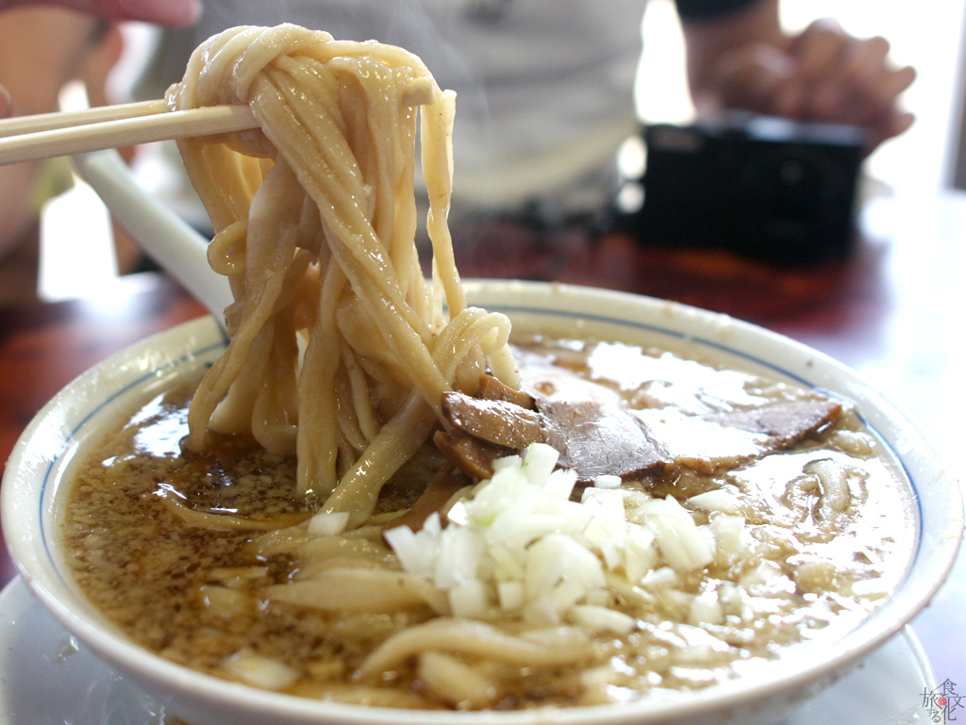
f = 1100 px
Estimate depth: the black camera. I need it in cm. 50.7cm
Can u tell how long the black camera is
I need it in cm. 9.8cm
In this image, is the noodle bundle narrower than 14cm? yes
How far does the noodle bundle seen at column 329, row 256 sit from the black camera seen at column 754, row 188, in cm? 29.4cm
